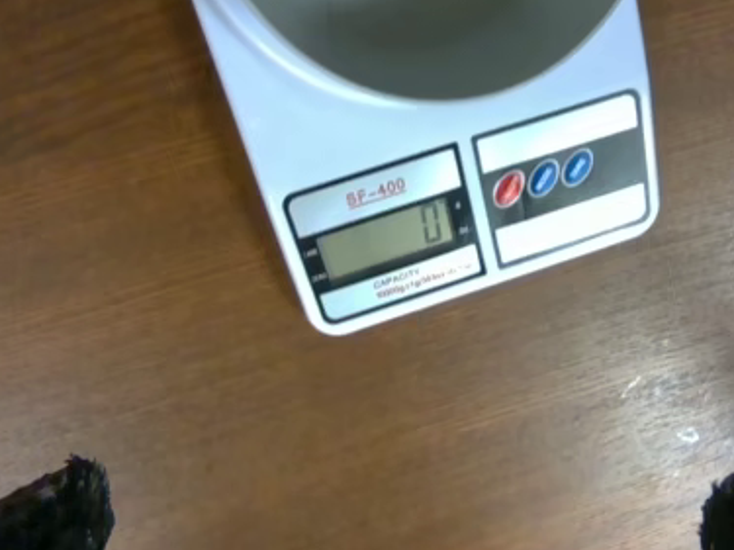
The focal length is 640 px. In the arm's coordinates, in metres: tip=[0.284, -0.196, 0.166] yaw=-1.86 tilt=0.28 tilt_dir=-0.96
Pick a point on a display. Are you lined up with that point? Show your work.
Display: at (392, 241)
Going straight down, the gripper lands at: (343, 275)
Offset right in the picture: about 0.019 m
Offset up in the picture: about 0.014 m
Picture right, in the arm's axes = (cos(yaw), sin(yaw)) = (cos(-1.86), sin(-1.86)) = (-0.285, -0.958)
Picture up, in the arm's axes = (-sin(yaw), cos(yaw)) = (0.958, -0.285)
Move = offset right * picture right + offset up * picture up = 0.019 * (-0.285, -0.958) + 0.014 * (0.958, -0.285) = (0.008, -0.022) m
Target = tip + move = (0.284, -0.196) + (0.008, -0.022) = (0.292, -0.218) m
Length of the move = sqrt(0.008^2 + (-0.022)^2) = 0.023 m
Lined up (within 0.02 m)? 0.023 >= 0.02, so no
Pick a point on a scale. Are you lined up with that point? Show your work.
Scale: at (261, 145)
Going straight down, the gripper lands at: (343, 275)
Offset right in the picture: about -0.028 m
Offset up in the picture: about 0.050 m
Picture right, in the arm's axes = (cos(yaw), sin(yaw)) = (cos(-1.86), sin(-1.86)) = (-0.285, -0.958)
Picture up, in the arm's axes = (-sin(yaw), cos(yaw)) = (0.958, -0.285)
Move = offset right * picture right + offset up * picture up = -0.028 * (-0.285, -0.958) + 0.050 * (0.958, -0.285) = (0.056, 0.013) m
Target = tip + move = (0.284, -0.196) + (0.056, 0.013) = (0.340, -0.183) m
Length of the move = sqrt(0.056^2 + 0.013^2) = 0.057 m
Lined up (within 0.02 m)? 0.057 >= 0.02, so no
